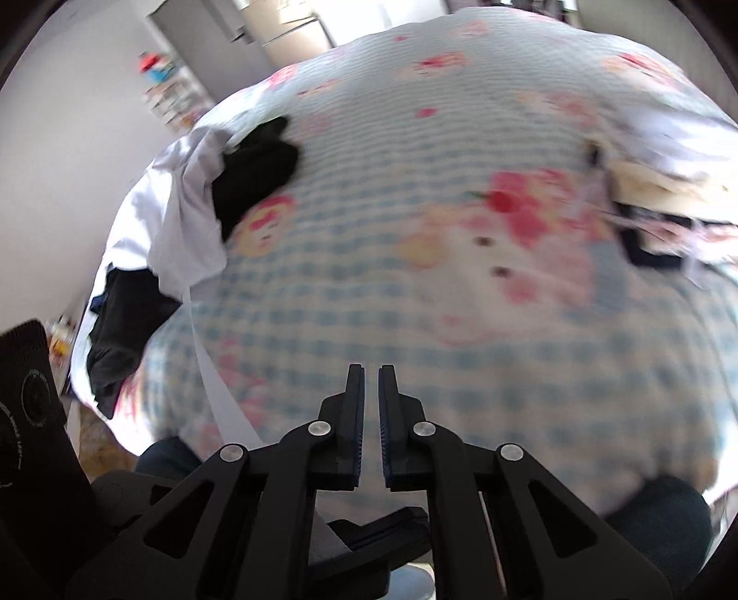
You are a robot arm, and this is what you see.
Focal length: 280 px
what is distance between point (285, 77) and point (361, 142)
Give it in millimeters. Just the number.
777
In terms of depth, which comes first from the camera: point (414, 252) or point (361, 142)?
point (414, 252)
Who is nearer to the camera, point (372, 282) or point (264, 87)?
point (372, 282)
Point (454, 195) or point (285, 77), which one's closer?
point (454, 195)
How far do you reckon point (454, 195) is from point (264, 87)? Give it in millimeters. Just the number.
1040
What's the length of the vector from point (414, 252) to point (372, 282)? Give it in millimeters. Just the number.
44
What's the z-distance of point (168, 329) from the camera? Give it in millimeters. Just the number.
308
